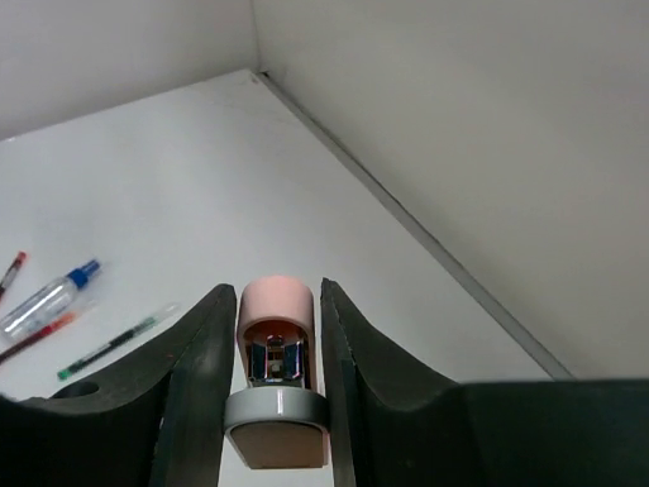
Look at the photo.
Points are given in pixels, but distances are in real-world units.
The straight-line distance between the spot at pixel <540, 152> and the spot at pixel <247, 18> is 70.5 centimetres.
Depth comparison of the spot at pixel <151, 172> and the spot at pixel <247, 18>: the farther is the spot at pixel <247, 18>.
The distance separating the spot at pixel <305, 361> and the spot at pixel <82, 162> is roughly 76.4 centimetres.
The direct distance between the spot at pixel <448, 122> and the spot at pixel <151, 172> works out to 44.8 centimetres.
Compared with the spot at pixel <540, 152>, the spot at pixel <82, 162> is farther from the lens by 31.8 centimetres.
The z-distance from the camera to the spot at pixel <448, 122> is 54.8 centimetres.
